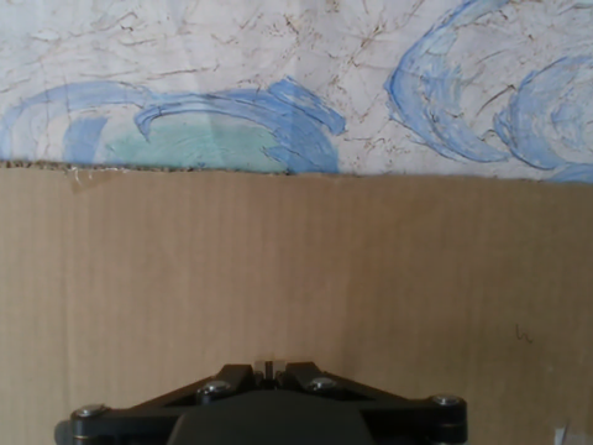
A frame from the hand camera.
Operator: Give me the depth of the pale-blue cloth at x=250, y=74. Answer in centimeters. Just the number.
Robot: 31.1
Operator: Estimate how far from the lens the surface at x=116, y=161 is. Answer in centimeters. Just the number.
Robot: 32.2
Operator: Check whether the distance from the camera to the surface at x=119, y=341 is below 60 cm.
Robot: Yes.
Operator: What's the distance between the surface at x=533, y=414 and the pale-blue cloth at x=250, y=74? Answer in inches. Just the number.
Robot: 10.0
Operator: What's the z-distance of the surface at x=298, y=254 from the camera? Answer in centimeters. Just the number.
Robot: 32.2
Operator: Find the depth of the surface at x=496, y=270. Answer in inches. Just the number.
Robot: 12.6
